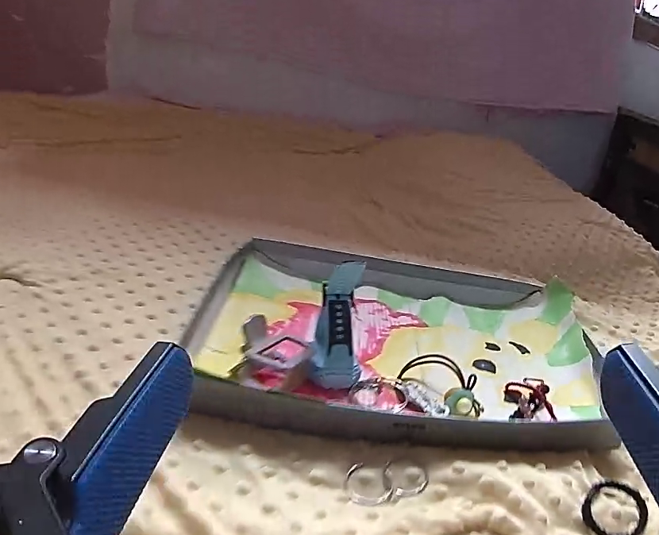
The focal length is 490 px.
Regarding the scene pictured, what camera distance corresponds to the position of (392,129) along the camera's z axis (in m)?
1.230

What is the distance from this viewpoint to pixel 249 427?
0.319 metres

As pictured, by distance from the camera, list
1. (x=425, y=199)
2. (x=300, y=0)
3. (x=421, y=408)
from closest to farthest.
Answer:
(x=421, y=408) < (x=425, y=199) < (x=300, y=0)

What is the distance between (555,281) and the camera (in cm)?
51.1

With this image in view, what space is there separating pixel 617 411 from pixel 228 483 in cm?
24.0

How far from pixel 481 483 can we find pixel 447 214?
0.616 metres

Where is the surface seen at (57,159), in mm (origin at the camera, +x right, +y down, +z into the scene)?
(-521, -185, 807)

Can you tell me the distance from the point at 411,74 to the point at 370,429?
1048 millimetres

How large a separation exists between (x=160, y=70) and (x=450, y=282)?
1011 millimetres

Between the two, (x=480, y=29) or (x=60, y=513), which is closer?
(x=60, y=513)

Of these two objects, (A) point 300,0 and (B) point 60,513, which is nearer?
(B) point 60,513

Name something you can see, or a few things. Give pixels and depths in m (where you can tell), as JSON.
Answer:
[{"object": "green-bead hair tie", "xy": [461, 398]}, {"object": "grey tray", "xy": [406, 428], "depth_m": 0.311}, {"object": "black hair tie", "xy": [616, 511]}, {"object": "red beaded bracelet", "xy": [529, 394]}, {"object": "blue watch strap", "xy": [336, 327], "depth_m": 0.366}, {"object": "silver buckle", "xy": [271, 355], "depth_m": 0.357}]

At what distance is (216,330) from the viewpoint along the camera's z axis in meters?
0.417

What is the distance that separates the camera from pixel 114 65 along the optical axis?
115.7 cm

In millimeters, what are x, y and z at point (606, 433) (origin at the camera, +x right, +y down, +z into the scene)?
(202, 132, 311)

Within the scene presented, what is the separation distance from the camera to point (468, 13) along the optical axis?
1.084 metres

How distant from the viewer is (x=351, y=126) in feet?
4.037

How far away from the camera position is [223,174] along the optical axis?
902 millimetres
